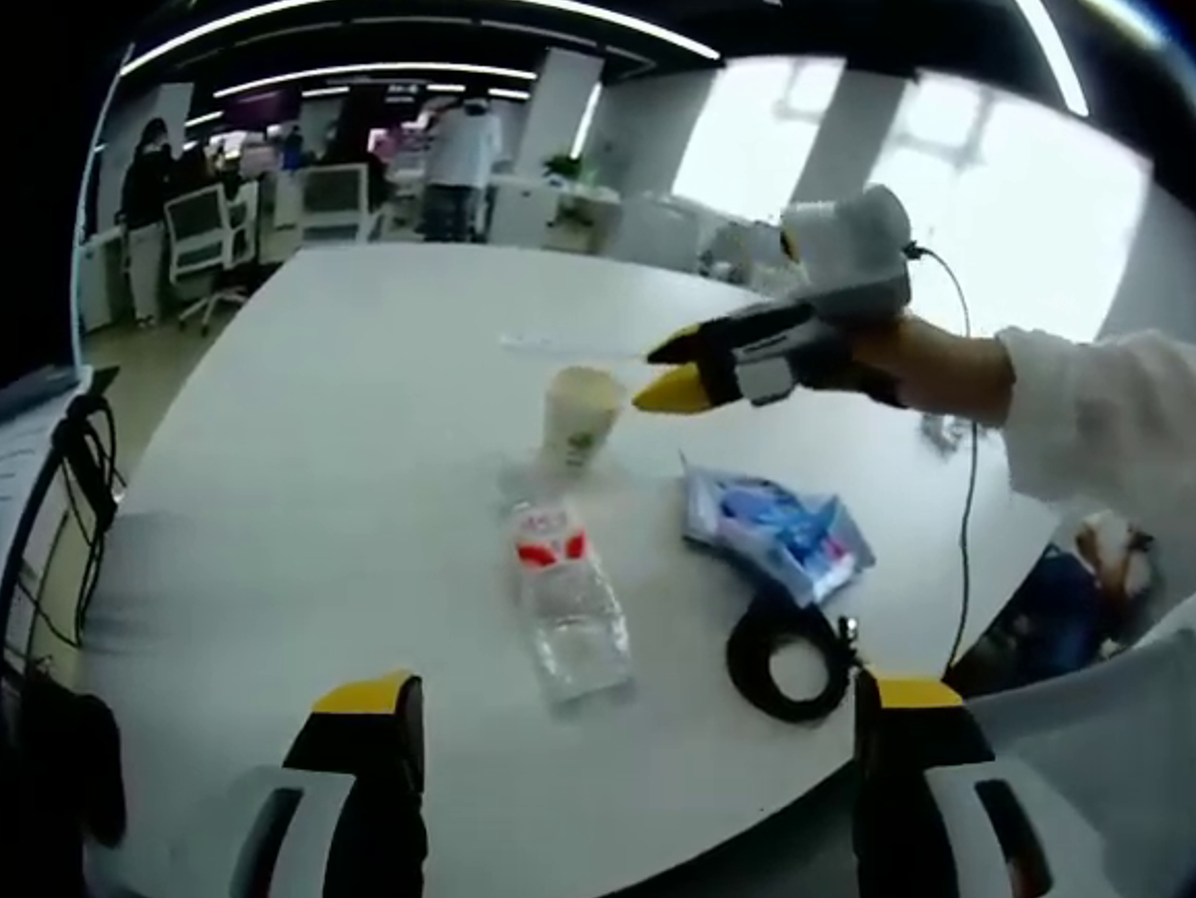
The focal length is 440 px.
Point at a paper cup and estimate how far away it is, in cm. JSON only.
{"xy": [584, 429], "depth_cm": 35.7}
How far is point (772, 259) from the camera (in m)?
2.302
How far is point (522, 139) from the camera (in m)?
4.088
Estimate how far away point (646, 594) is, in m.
0.325
